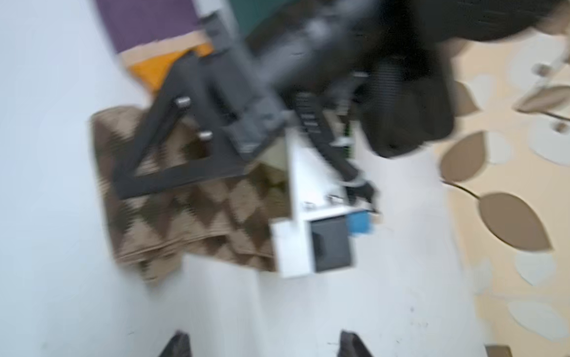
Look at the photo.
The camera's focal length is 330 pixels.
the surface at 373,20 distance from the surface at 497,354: 64 cm
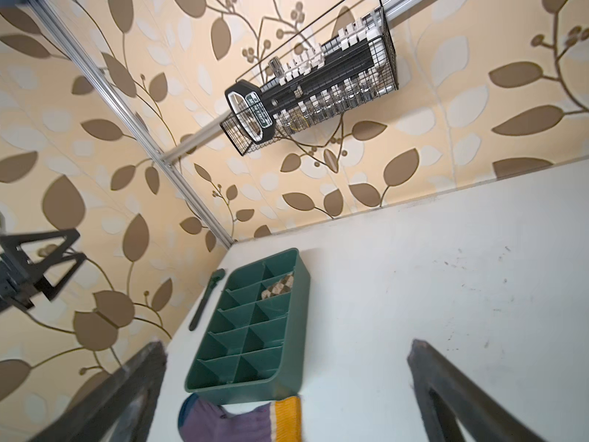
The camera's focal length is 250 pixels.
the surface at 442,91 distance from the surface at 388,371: 53 cm
